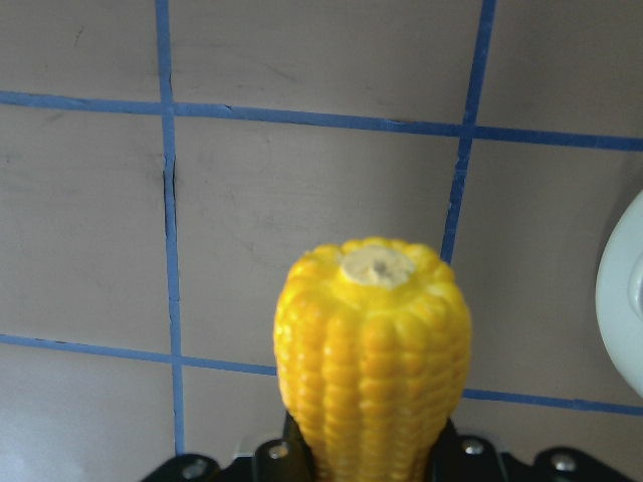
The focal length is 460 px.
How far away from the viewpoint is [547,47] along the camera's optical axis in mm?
335

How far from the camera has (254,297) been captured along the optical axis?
16.67 inches

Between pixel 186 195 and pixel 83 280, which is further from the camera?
pixel 83 280

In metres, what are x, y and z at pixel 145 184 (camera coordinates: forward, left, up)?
(0.398, 0.155, 0.048)

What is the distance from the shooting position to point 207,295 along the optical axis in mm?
427

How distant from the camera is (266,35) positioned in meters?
0.350

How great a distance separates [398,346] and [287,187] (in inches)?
11.86

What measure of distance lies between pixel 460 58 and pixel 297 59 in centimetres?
12.1

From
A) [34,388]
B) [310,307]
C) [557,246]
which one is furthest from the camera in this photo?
[34,388]

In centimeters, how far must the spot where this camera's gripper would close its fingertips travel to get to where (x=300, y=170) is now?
25.1

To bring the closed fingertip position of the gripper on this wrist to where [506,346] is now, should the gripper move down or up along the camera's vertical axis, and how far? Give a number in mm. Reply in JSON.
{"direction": "down", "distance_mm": 37}

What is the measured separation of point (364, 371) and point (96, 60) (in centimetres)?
37.2

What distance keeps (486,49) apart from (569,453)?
1.006ft

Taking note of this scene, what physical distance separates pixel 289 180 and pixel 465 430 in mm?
293

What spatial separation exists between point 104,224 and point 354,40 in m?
0.265

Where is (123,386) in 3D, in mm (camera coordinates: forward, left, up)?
(470, 206, -148)

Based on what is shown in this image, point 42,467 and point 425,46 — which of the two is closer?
point 425,46

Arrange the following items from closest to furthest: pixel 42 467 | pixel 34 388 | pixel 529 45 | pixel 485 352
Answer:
pixel 529 45, pixel 485 352, pixel 34 388, pixel 42 467

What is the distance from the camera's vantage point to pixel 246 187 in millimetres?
390

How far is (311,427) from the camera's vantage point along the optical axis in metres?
0.111

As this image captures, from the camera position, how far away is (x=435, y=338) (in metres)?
0.099

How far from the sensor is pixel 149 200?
0.402m

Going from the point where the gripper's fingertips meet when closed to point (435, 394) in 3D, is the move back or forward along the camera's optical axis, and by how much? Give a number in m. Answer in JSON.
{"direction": "back", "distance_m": 0.057}

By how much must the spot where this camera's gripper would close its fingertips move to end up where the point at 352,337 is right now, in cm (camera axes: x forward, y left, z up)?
(-6.5, 0.6, 3.8)

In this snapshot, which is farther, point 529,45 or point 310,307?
point 529,45

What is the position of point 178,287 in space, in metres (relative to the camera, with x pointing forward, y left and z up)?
(0.427, 0.136, -0.044)

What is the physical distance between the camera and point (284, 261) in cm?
40.9
